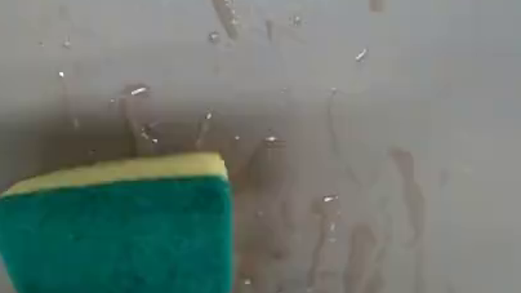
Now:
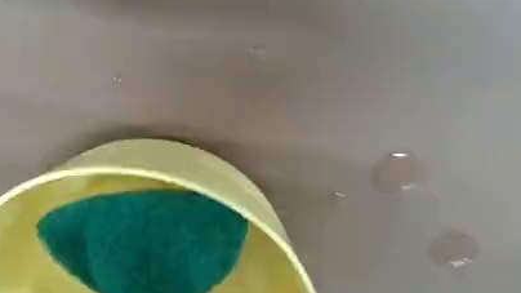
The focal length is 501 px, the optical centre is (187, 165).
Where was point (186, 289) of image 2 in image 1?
moved
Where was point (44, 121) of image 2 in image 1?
out of view
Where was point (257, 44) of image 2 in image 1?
out of view
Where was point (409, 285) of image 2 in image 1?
out of view
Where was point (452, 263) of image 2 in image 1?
out of view
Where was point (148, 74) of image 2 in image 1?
out of view
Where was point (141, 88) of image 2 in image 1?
out of view
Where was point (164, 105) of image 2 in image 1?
out of view
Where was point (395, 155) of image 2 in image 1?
out of view
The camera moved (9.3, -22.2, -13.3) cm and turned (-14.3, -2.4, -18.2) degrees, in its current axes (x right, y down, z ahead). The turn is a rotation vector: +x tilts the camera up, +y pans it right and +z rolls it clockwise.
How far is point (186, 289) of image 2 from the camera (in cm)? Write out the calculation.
Match in image 1: it moved, so can't triangulate
Estimated depth ~ 12.9 cm
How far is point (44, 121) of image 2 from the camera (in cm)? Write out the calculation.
Match in image 1: out of view, so can't triangulate
Estimated depth ~ 18.4 cm
